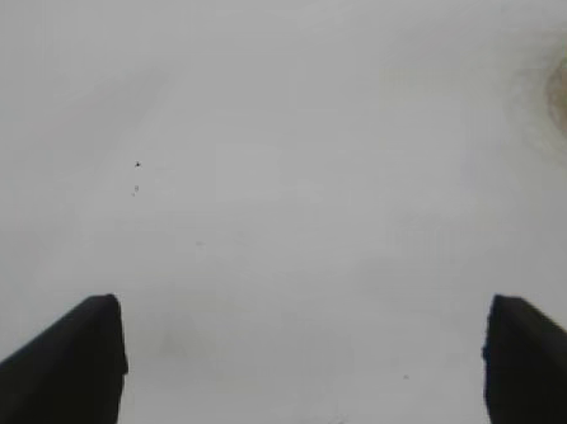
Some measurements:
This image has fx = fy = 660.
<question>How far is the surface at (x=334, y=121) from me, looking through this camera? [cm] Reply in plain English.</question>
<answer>I'd say 44.7 cm.</answer>
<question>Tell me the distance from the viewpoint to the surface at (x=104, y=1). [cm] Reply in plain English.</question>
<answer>Close to 51.5 cm.</answer>
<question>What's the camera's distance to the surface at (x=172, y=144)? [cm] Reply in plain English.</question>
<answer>Maybe 43.7 cm.</answer>
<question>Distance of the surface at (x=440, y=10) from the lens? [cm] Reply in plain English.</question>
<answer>That's 50.7 cm.</answer>
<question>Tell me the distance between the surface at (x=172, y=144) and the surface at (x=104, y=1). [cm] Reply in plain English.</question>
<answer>Just about 15.7 cm.</answer>
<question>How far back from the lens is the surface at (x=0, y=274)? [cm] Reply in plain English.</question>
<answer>The camera is 38.6 cm from the surface at (x=0, y=274).</answer>
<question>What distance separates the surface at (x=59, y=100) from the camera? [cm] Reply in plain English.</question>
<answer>Looks like 45.9 cm.</answer>
